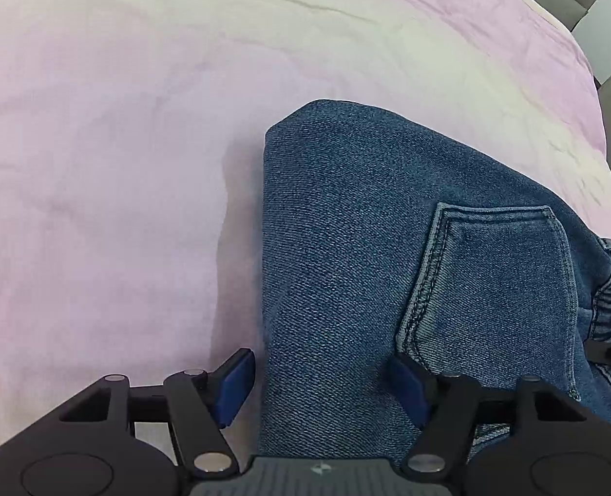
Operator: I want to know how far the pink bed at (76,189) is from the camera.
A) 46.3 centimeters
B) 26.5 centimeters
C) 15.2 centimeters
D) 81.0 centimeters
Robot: C
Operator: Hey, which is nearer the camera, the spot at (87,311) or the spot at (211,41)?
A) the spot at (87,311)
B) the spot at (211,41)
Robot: A
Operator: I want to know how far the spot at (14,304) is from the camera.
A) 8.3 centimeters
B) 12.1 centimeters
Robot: B
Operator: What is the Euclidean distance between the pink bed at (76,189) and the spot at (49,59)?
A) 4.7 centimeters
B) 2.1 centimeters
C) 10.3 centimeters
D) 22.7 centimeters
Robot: C
